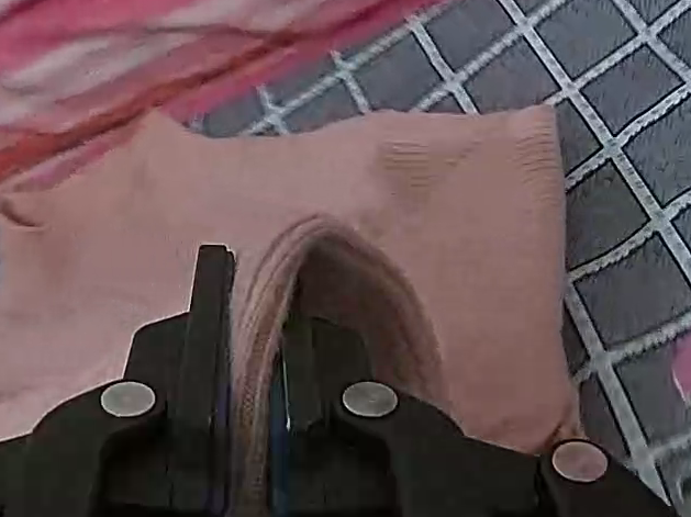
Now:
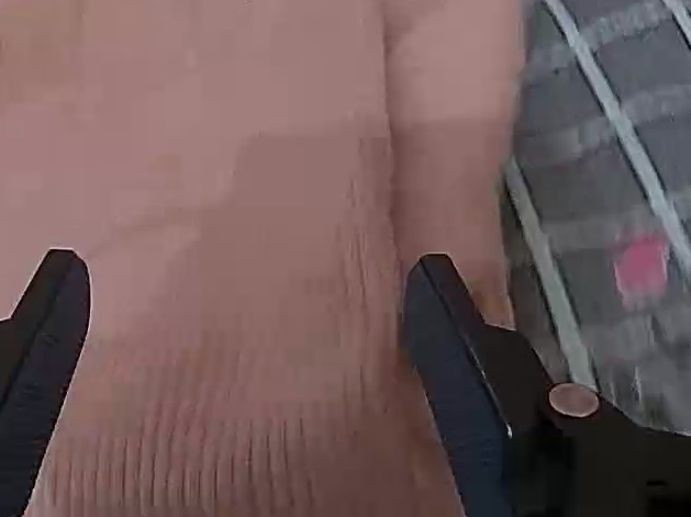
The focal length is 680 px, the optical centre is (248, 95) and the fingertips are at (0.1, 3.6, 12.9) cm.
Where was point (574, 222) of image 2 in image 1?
[629, 327]
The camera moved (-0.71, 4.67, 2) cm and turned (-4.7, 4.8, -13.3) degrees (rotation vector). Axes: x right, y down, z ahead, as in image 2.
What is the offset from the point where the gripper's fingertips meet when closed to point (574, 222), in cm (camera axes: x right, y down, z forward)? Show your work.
In image 1: (629, 327)
Lens distortion: too large to triangulate
Estimated depth: about 18.1 cm
Right of the camera: about 9.6 cm
Down from the camera: about 3.7 cm
Offset = (right, down, depth) - fingertips = (9.6, 3.7, 18.1) - (0.1, 3.6, 12.9) = (9.5, 0.1, 5.2) cm
Between the fingers? no
